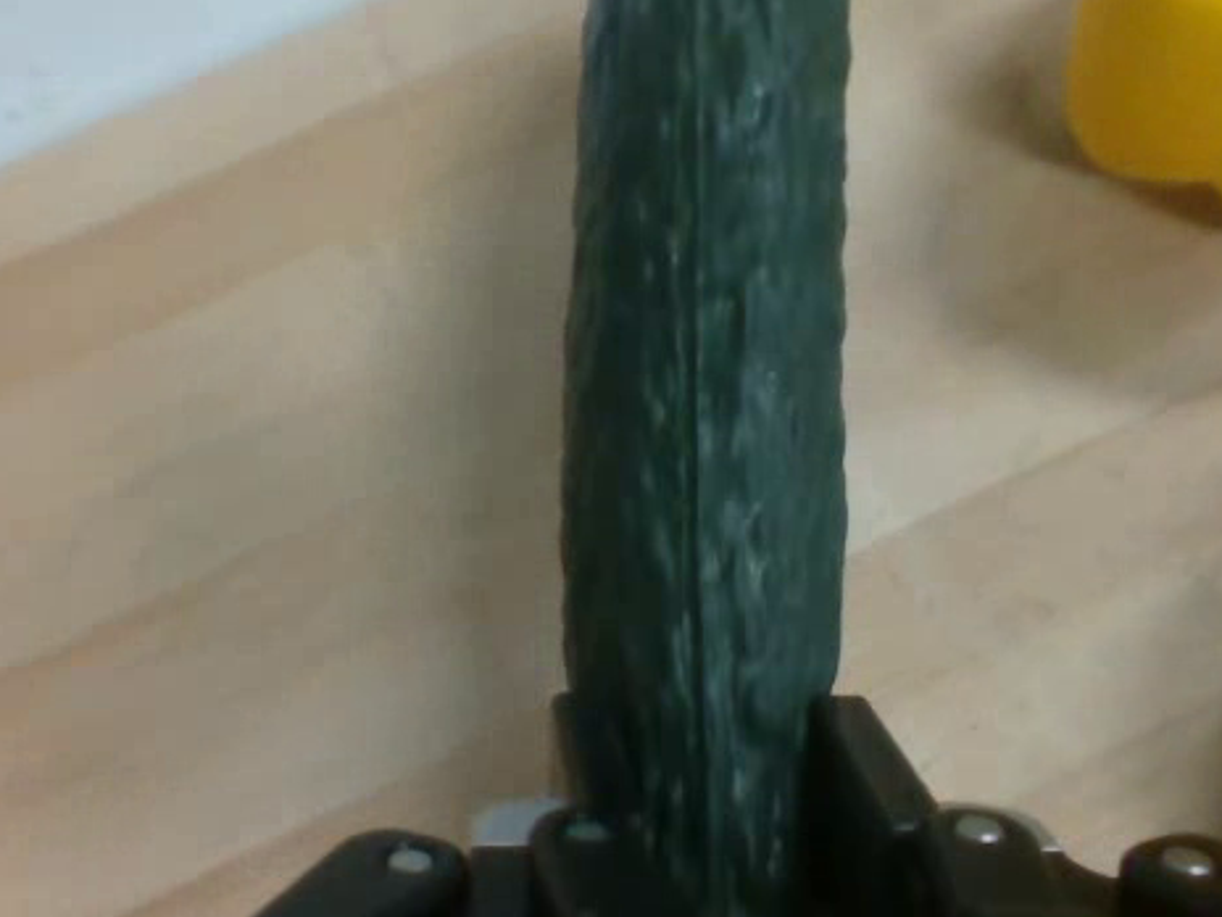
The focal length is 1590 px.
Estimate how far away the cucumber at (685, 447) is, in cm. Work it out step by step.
Physical size ≈ 3.1 cm
Edges: (564, 447), (844, 447)
Size in pixels = 844 − 564 = 280 px
Distance = focal length × physical size ÷ size in pixels = 1590 × 3.1 ÷ 280 = 17.6 cm
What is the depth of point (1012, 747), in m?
0.267
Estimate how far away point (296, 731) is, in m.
0.271
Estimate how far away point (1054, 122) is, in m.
0.295
